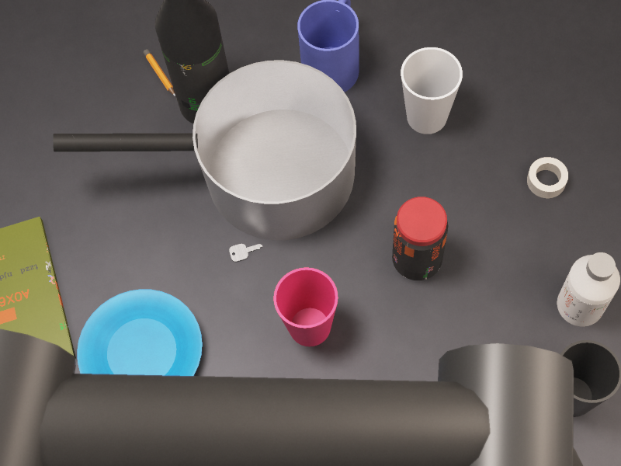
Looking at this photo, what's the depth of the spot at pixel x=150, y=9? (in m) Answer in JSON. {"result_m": 1.53}
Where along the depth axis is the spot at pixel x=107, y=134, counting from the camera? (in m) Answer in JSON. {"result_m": 1.30}
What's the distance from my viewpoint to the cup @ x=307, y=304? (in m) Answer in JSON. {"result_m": 1.32}
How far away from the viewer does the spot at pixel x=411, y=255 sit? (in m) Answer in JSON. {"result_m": 1.27}
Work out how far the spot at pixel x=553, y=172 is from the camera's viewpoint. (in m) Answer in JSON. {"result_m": 1.40}
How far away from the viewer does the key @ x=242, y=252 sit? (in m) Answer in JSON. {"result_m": 1.37}
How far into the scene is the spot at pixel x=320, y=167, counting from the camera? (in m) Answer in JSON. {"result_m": 1.41}
